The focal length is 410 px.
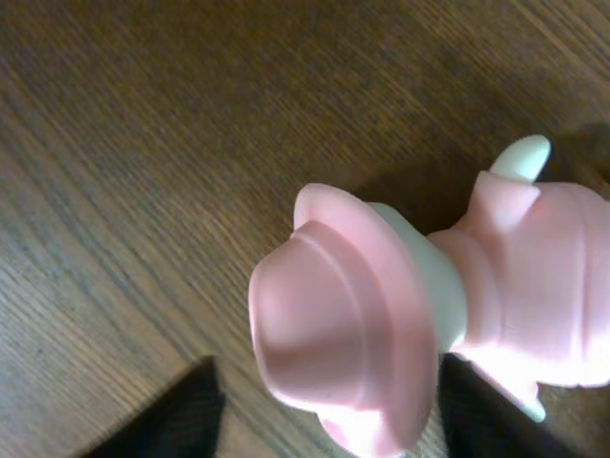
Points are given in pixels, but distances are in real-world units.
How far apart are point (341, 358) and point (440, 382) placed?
25 mm

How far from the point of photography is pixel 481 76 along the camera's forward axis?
0.438 ft

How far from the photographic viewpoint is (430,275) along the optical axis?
0.288 feet

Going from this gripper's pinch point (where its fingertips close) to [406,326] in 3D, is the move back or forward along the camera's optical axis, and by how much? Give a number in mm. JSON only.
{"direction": "back", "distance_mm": 18}

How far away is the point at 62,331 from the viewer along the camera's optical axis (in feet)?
0.484

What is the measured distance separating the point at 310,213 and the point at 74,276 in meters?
0.097

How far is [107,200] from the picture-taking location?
5.69 inches

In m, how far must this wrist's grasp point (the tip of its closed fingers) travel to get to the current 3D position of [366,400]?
0.015

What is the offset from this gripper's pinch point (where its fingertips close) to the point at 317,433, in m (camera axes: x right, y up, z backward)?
(-0.002, -0.036, -0.046)

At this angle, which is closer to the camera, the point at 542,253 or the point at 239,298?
the point at 542,253

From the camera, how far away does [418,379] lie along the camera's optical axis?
7.8 centimetres

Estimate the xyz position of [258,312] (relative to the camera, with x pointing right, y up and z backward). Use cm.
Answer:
(-1.0, -1.8, -8.9)

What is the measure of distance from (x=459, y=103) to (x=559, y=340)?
81 mm

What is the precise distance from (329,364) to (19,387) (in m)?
0.127

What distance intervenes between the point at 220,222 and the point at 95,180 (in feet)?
0.147

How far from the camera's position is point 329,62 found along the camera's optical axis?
0.137 metres

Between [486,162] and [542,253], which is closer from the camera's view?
[542,253]

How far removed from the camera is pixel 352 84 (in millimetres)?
137

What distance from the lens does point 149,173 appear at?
0.143 m

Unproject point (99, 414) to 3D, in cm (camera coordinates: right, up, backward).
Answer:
(-7.1, -6.4, -14.8)

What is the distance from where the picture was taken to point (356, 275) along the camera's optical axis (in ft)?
0.267

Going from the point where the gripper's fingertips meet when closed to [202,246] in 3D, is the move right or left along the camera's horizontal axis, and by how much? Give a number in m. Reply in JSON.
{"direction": "left", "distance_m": 0.040}

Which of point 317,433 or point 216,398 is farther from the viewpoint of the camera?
point 317,433

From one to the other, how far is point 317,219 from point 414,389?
0.041 metres

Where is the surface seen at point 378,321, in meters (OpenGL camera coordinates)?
(0.014, -0.018, -0.079)
